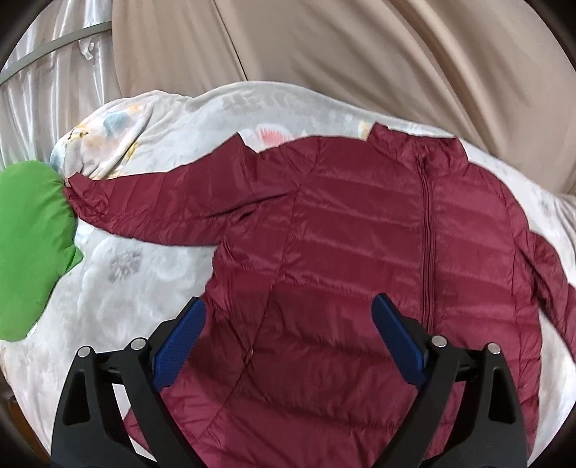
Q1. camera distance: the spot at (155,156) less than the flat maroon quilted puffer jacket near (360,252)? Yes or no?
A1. no

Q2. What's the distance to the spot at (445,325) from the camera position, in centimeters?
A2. Somewhere near 19 centimeters.

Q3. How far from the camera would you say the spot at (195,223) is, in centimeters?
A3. 31 centimeters.

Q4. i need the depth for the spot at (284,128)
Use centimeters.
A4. Maybe 43 centimeters.

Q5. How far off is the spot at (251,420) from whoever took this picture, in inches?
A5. 6 inches from the camera.

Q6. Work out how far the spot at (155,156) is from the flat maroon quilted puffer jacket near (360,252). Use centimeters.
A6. I'd say 48 centimeters.

